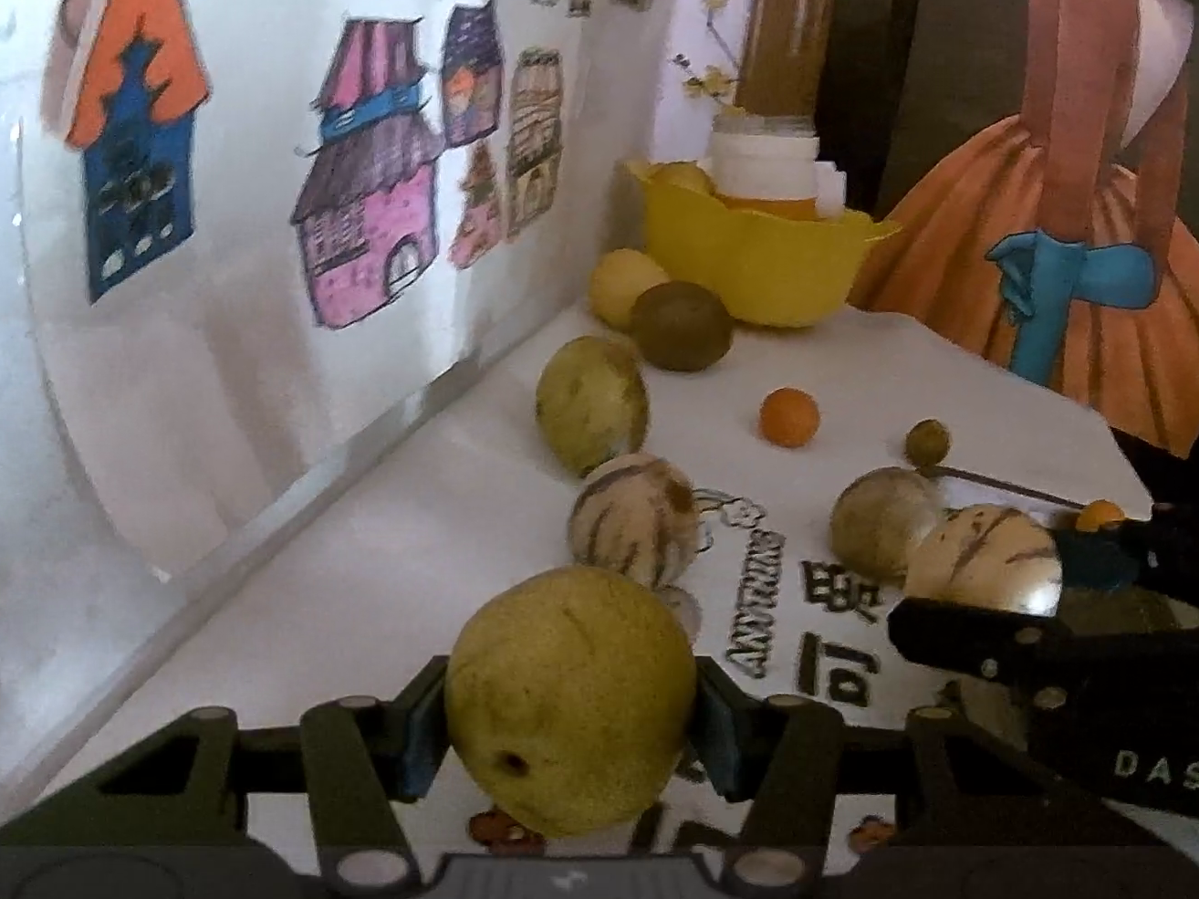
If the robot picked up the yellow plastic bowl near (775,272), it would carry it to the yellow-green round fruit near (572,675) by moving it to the left in the frame.
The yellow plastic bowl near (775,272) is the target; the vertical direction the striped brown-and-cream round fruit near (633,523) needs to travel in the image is up.
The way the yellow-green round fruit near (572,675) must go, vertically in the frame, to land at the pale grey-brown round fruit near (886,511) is up.
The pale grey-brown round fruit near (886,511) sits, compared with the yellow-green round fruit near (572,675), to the right in the photo.
